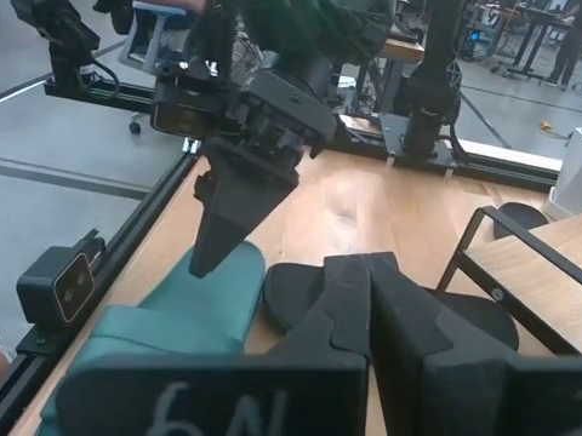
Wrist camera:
Question: Compute the depth of the point at (7, 390) in camera coordinates.
Answer: 28.4 centimetres

Question: Going by depth from the camera, is the point at (166, 254) the nearer one relative to the point at (549, 80)? Answer yes or no.
Answer: yes

Question: Quick sanity check: the point at (28, 394) more than 70 centimetres out from the camera? Answer yes or no.
Answer: no

Question: What depth does the camera see the point at (421, 177) at?
Answer: 64.9 centimetres

Question: distance the point at (7, 390) and the point at (337, 38)
Answer: 33.9 centimetres

Question: Work out how far the point at (540, 279) is from the camera's viewpoint.
Answer: 22.3 centimetres

Question: What depth would a depth sensor at the camera report for the point at (337, 38)?
Answer: 29.2 centimetres

Question: distance from the point at (28, 394) to the point at (540, 279)?
Answer: 34.4 centimetres

